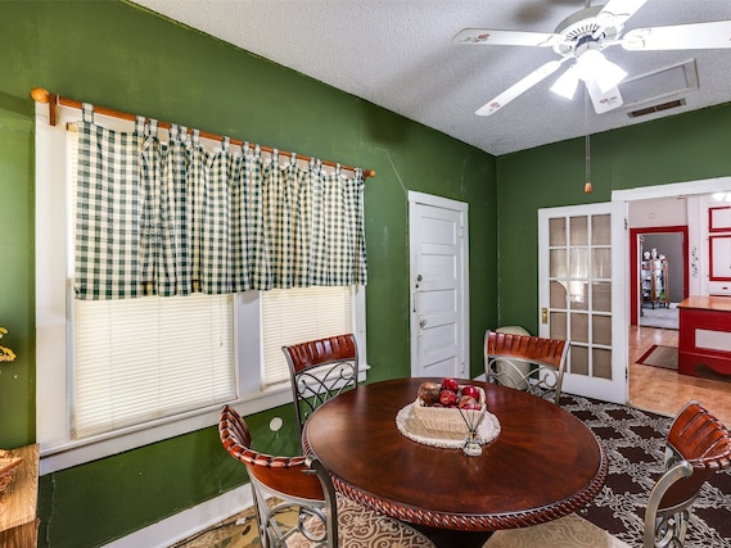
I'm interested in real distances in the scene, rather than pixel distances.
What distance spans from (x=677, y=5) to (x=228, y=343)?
293 centimetres

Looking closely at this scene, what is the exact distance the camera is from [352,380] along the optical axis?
262cm

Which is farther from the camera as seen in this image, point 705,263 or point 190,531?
point 705,263

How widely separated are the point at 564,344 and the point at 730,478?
1.56m

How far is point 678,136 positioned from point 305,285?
345 centimetres

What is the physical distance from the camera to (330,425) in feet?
4.82

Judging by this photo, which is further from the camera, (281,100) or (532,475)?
(281,100)

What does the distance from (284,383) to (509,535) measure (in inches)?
59.0

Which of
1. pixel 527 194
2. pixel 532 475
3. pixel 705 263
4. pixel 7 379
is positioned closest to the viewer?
pixel 532 475

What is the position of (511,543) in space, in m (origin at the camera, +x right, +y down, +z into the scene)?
(0.72, 1.32, 1.77)

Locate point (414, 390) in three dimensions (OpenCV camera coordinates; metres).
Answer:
(0.25, 0.60, 1.86)

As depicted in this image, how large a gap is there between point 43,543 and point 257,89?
8.16ft

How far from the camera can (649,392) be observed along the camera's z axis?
374cm

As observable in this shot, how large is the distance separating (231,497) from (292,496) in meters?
1.45

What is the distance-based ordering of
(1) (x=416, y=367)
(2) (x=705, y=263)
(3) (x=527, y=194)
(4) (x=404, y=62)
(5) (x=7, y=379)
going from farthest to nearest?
(2) (x=705, y=263) > (3) (x=527, y=194) > (1) (x=416, y=367) > (4) (x=404, y=62) > (5) (x=7, y=379)

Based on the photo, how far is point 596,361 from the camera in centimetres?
362

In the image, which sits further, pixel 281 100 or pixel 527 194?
pixel 527 194

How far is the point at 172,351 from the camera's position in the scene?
1.97 metres

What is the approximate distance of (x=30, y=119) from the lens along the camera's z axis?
5.30 ft

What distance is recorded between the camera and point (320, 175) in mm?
2454

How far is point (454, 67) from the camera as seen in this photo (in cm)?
236

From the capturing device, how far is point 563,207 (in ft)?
12.4

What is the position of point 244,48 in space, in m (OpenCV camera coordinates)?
(-0.71, -1.35, 2.22)
